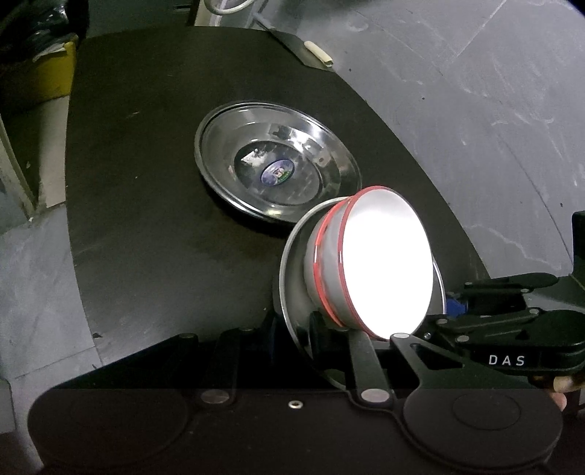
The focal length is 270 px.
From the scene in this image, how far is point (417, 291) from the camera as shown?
0.517ft

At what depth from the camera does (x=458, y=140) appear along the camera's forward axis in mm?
347

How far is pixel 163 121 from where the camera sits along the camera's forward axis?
0.801 feet

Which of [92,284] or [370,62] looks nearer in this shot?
[92,284]

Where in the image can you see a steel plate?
(292, 277)

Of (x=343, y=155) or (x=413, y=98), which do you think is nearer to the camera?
(x=343, y=155)

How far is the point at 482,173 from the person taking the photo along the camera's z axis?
0.334m

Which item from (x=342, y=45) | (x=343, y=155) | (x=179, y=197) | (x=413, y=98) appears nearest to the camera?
(x=179, y=197)

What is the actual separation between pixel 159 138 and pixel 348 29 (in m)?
0.438

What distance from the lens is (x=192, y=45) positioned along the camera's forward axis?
33.6 centimetres

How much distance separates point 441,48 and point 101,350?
0.548m

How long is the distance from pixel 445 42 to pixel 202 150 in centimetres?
40.0

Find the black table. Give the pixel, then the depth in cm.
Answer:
[146, 219], 19.5 cm

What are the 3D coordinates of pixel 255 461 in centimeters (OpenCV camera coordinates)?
(-0.8, 3.8, 3.9)

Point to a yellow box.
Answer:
(55, 73)

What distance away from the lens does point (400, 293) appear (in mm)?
153

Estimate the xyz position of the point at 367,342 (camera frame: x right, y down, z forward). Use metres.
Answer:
(0.025, 0.032, 0.091)

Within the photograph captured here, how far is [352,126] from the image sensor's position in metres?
0.379

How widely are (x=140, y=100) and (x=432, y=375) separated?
0.355 metres

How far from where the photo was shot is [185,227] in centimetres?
20.6
